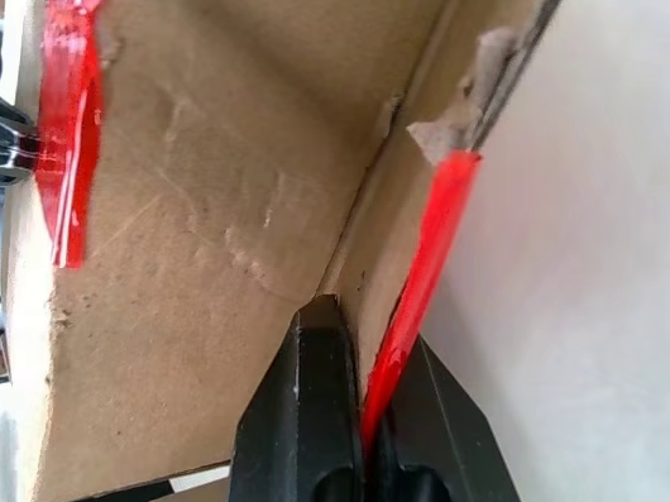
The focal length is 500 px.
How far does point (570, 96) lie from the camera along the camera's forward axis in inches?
3.21

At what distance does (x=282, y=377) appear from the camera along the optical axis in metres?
0.067

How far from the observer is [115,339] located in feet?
0.267

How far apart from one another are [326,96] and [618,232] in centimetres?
5.0

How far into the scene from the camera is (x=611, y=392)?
0.078m

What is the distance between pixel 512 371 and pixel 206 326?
0.056 meters

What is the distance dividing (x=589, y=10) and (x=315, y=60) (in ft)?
0.147

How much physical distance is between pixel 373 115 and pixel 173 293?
4.4 centimetres

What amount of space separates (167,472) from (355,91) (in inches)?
3.42

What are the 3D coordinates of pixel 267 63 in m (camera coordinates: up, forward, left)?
(0.025, 0.066, 0.009)

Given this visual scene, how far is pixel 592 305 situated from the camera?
81 mm

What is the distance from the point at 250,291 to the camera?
0.089 meters

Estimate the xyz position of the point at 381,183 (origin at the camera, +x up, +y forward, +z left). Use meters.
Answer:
(0.011, 0.083, -0.008)

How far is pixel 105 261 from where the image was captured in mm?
72

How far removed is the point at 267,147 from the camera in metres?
0.074

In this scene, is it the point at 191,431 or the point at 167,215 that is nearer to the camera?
the point at 167,215

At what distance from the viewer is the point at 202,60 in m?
0.061

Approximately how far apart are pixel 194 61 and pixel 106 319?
1.69 inches

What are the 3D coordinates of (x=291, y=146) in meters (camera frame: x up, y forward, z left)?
(0.016, 0.076, 0.007)
